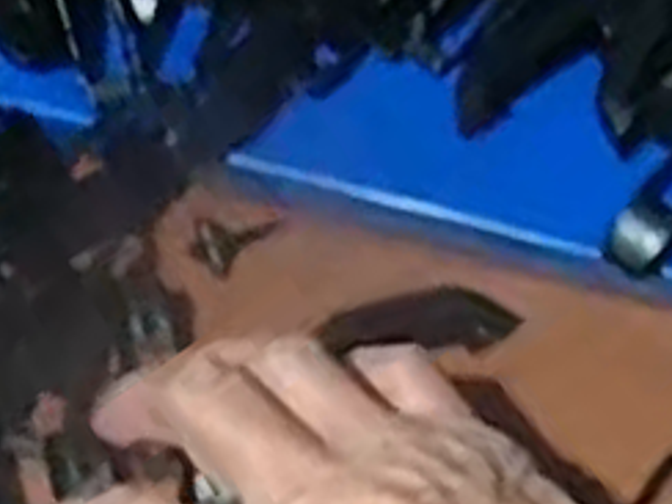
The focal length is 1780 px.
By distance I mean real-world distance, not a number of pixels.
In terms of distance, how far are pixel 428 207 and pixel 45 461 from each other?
12.2 centimetres

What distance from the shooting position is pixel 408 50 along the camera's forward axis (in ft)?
1.642

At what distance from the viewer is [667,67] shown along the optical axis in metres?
0.478

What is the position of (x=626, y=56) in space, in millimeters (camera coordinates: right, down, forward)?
(77, -52, 483)

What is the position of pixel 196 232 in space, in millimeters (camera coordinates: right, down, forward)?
(-39, -5, 498)

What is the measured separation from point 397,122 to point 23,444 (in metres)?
0.136

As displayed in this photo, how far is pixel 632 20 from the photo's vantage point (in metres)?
0.485

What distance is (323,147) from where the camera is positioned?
19.53 inches

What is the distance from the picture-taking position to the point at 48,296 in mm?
489

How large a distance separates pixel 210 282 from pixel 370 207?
49 millimetres

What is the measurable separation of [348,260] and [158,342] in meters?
0.058

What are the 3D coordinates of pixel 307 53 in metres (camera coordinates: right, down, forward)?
(-0.008, -0.055, 0.502)

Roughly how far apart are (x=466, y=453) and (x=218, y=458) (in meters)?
0.054

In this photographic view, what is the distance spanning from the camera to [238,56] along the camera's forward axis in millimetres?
498

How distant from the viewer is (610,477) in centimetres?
44.7

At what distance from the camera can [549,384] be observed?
0.467 meters

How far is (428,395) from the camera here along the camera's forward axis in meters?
0.402
